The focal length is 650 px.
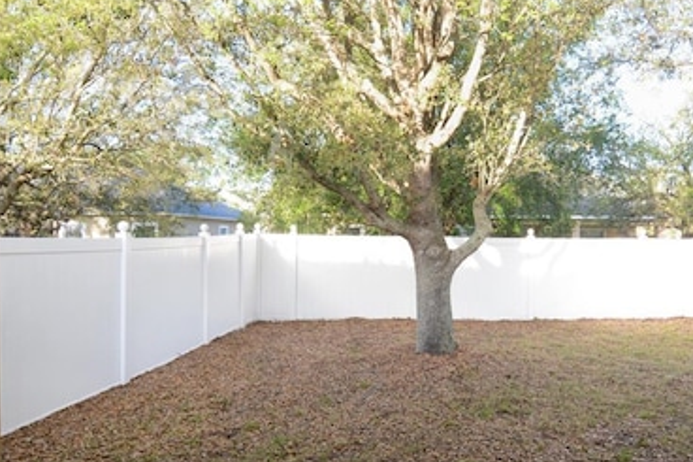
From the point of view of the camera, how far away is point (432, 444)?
539 centimetres

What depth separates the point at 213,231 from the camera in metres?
28.4

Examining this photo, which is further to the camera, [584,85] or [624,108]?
[624,108]

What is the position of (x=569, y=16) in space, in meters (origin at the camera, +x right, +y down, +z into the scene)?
(2.50, -2.40, 7.14)

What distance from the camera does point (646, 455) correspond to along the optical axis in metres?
4.87

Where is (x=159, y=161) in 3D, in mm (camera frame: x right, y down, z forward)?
(-3386, -1264, 12536)

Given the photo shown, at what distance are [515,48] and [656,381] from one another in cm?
431

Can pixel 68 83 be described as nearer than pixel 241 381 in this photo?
No

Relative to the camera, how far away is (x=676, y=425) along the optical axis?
221 inches

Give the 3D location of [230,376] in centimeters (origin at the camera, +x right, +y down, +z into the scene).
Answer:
(-135, 173, 793)

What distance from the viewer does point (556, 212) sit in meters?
17.9

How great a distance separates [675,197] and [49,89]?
15.2m

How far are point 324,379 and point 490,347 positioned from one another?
291cm

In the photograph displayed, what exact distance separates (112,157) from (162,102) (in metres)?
1.75

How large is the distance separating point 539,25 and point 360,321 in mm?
6482

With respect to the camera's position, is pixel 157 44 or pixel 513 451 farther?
pixel 157 44

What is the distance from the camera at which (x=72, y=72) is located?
1104 cm

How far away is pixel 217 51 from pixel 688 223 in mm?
15346

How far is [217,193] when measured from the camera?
15456 mm

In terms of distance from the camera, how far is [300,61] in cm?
813

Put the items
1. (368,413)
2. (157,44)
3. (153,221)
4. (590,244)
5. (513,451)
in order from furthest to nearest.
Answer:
(153,221) > (590,244) > (157,44) > (368,413) > (513,451)

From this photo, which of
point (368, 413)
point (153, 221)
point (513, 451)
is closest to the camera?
point (513, 451)

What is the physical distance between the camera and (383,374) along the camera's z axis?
787 centimetres
